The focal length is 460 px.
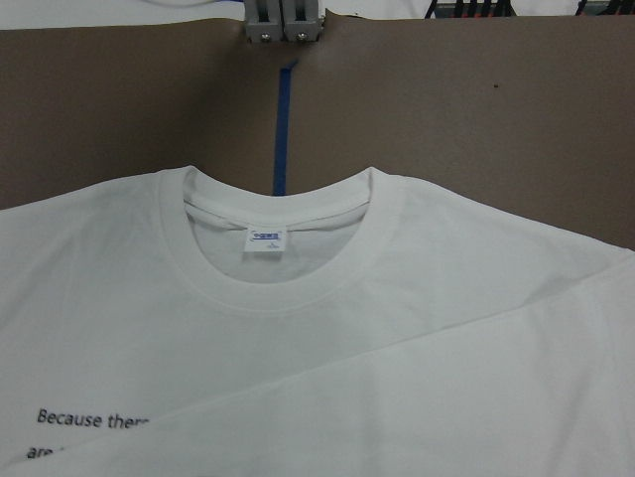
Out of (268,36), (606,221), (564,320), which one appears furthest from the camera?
(268,36)

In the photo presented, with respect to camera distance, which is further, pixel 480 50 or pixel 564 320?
pixel 480 50

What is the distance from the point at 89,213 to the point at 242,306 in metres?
0.149

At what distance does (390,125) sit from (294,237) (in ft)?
0.423

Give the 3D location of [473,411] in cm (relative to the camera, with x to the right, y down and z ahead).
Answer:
(10.3, 11.6, 30.5)

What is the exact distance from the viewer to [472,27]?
42.6 cm

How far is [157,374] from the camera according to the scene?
12.65 inches

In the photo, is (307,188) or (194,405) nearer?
(194,405)

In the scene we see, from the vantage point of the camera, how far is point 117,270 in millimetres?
351

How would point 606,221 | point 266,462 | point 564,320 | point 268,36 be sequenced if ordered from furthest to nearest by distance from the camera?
point 268,36
point 606,221
point 564,320
point 266,462

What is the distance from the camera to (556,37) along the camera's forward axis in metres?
0.419

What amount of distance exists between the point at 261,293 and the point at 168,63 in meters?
0.238

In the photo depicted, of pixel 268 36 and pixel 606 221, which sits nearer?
pixel 606 221

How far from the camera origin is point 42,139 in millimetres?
397

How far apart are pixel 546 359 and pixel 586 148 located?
0.180m

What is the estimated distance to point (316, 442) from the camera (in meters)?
0.301

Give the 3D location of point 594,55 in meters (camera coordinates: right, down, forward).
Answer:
(0.248, -0.163, 0.410)

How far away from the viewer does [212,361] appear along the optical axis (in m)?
0.323

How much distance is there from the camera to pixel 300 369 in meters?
0.319

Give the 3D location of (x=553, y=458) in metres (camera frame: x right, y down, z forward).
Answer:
(0.151, 0.143, 0.294)

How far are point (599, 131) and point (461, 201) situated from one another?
0.137 m

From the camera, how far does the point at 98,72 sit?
0.421m

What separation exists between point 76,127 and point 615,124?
461mm
